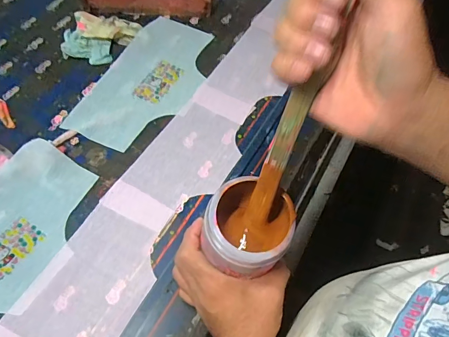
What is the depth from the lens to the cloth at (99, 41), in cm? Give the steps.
Edge pixels: (61, 50), (141, 26)
True size across the view ≈ 15.4 cm
Size in pixels = √((141 - 61)² + (50 - 26)²) = 84 px
Focal length ≈ 360 px
Depth = focal length × true size / size in pixels = 360 × 15.4 / 84 = 66.0 cm
